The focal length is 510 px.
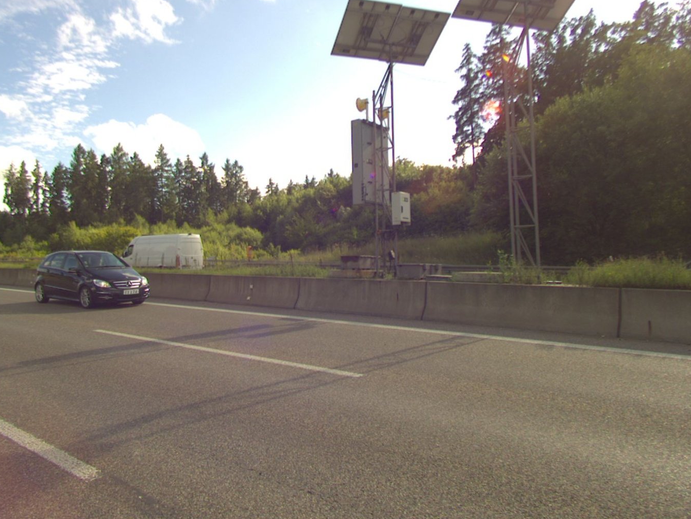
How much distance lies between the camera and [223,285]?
579 inches

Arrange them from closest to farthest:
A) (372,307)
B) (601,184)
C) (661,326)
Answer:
(661,326) < (372,307) < (601,184)

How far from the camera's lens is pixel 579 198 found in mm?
29582

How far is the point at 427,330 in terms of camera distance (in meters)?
9.66

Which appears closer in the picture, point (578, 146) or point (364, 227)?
point (578, 146)

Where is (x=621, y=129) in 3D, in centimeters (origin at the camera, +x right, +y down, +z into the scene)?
(1368, -637, 2741)

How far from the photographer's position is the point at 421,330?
9739 millimetres

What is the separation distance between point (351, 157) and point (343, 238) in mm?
37384

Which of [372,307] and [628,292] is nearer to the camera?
[628,292]

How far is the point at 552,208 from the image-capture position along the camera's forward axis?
1226 inches

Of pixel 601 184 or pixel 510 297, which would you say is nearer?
pixel 510 297

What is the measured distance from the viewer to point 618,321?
30.4 ft

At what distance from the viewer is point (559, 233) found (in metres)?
30.6

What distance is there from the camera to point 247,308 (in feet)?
44.7

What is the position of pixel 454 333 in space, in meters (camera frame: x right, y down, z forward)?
(1.89, 1.25, 9.46)

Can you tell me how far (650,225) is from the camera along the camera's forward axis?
31302 millimetres

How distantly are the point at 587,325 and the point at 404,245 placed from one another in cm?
3048

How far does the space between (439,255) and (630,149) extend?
12.8m

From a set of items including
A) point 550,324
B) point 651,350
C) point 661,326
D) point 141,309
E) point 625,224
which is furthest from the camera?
point 625,224

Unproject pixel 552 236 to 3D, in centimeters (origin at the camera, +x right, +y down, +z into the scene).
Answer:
(1185, -135, 3150)

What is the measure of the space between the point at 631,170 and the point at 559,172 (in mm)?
3381

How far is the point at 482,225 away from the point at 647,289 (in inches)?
1076

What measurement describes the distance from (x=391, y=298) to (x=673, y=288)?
5027 millimetres
